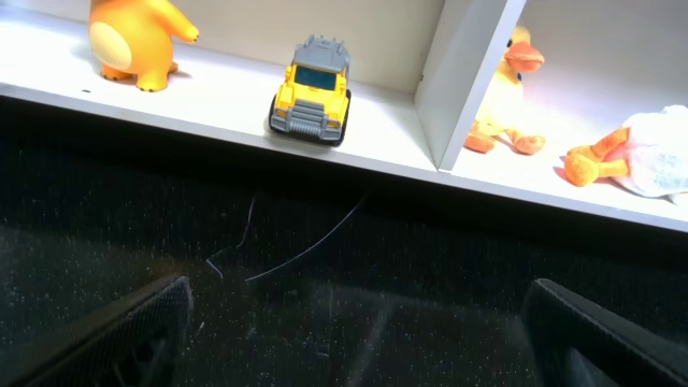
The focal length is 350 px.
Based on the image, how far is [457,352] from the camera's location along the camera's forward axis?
269 mm

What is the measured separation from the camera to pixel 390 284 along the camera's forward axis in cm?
31.3

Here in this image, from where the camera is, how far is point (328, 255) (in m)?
0.327

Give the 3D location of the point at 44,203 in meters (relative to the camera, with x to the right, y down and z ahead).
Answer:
(-0.260, 0.008, 0.307)

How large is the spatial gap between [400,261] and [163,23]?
29.9 cm

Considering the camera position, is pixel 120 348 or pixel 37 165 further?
pixel 37 165

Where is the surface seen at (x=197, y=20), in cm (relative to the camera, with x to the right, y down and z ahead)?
(-17.0, -21.2, 42.4)

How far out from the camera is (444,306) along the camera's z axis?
30.4cm

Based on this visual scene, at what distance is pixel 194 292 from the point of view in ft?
0.866

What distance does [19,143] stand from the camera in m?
0.368

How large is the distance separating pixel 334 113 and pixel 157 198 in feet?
0.666

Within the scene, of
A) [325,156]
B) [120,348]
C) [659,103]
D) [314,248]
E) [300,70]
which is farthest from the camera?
[659,103]

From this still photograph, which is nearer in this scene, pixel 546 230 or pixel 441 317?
pixel 441 317

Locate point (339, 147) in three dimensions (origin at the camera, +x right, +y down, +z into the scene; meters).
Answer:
(0.002, -0.039, 0.296)

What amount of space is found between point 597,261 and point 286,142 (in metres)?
0.394

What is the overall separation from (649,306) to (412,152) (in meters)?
0.310

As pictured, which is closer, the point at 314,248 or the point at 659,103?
the point at 314,248

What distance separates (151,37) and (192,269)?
0.645 ft

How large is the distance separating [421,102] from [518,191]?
0.147 meters

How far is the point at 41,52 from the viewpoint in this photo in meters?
0.338

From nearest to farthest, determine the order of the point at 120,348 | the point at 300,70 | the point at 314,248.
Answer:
the point at 120,348 → the point at 300,70 → the point at 314,248

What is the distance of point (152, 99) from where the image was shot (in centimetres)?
30.3

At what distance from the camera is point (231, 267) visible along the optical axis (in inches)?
11.51
